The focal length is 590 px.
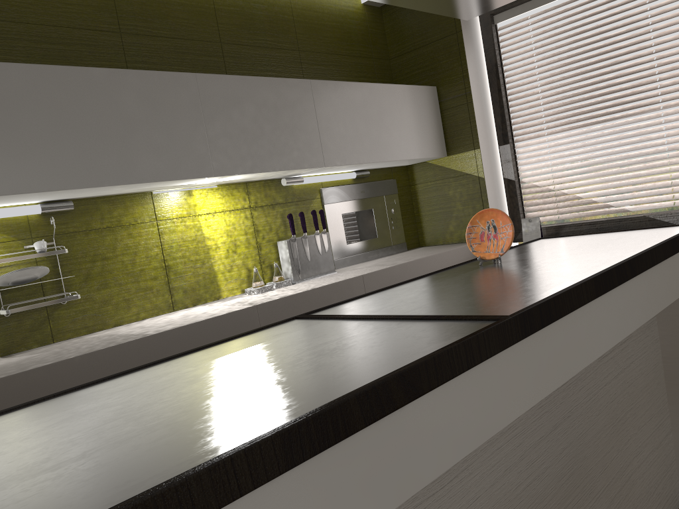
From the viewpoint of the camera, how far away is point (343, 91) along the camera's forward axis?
302 cm

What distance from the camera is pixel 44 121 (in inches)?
78.3

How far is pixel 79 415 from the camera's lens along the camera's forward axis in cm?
99

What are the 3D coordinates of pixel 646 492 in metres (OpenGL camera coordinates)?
(1.11, -0.86, -2.13)

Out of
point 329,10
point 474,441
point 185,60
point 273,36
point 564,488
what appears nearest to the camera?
point 474,441

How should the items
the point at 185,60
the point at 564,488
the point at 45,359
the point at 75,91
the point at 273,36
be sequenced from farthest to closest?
the point at 273,36 > the point at 185,60 > the point at 75,91 > the point at 45,359 > the point at 564,488

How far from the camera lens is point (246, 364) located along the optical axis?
1163 millimetres

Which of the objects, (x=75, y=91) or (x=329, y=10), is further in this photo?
(x=329, y=10)

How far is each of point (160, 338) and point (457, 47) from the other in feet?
8.05

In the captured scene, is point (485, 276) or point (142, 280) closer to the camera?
point (485, 276)

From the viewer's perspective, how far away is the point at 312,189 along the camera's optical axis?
328 cm

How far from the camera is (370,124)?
10.4ft

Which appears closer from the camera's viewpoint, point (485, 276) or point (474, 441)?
point (474, 441)

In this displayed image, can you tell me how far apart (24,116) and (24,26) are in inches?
22.5

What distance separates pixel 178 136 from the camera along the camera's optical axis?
234cm

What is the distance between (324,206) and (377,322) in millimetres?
2010

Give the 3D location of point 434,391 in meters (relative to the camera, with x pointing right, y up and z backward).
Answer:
(0.16, -0.23, -0.98)

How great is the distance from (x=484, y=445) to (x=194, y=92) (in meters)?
1.77

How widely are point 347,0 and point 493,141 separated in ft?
4.07

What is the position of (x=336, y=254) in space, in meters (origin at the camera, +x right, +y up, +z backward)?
(-0.02, 0.00, -3.35)

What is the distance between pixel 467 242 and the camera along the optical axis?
2.11 m

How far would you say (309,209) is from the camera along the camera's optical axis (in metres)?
3.25

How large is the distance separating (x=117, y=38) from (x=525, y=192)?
7.79 feet
